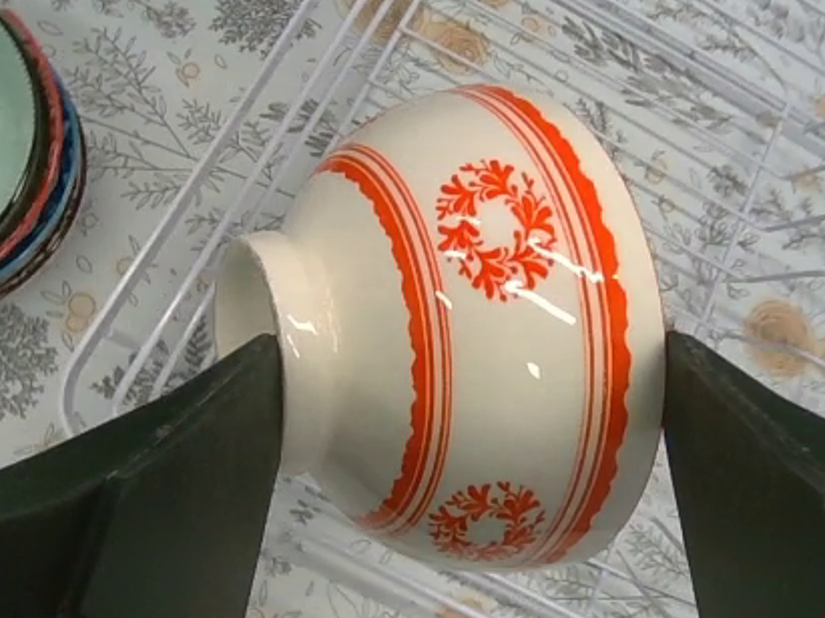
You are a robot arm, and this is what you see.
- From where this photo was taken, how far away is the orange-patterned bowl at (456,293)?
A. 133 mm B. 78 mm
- A
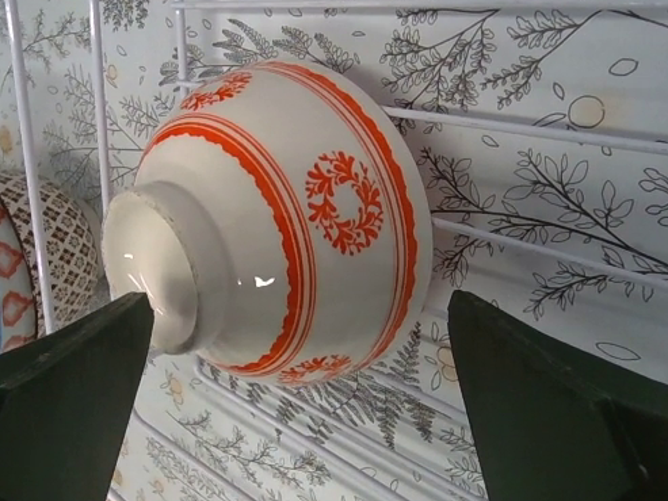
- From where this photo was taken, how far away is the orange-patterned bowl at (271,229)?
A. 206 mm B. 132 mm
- B
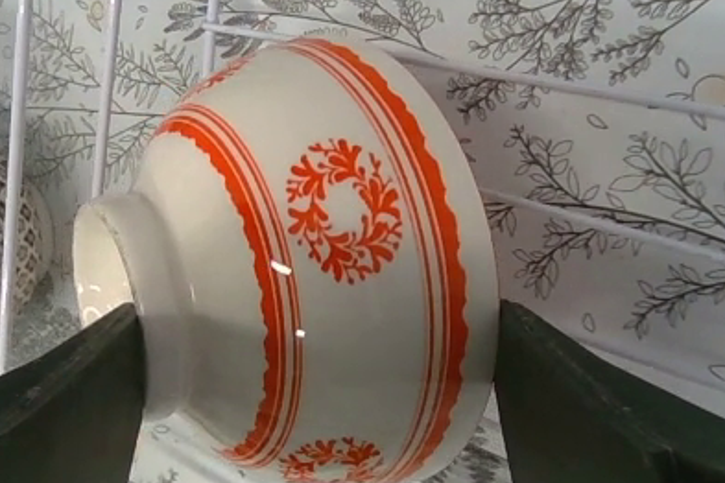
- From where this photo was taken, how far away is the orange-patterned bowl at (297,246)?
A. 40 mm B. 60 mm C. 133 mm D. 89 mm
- C
